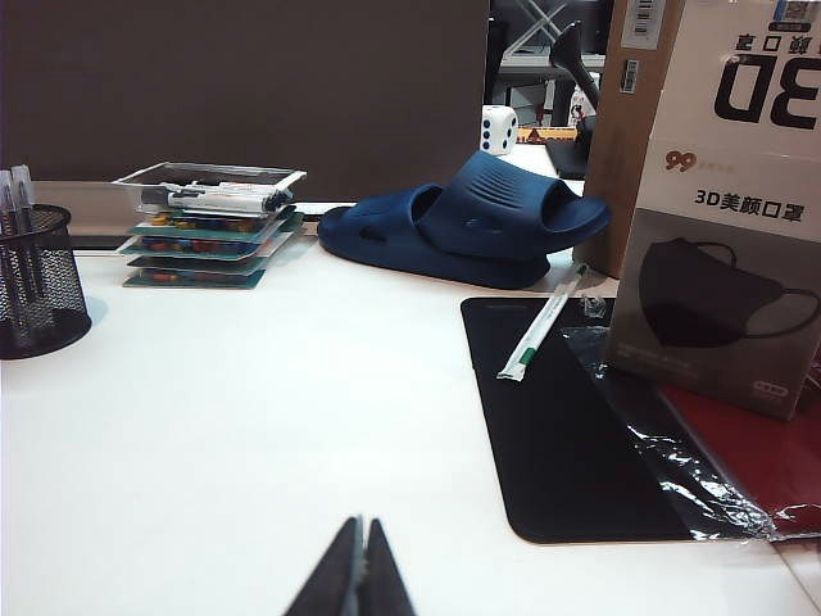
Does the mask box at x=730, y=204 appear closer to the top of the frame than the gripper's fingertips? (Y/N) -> Y
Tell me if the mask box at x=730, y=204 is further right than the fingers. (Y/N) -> Y
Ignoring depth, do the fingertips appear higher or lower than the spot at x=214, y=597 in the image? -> higher
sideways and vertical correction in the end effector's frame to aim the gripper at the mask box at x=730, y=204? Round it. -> right 7 inches, down 2 inches
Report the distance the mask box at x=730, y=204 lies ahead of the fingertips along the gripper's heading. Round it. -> 11 inches
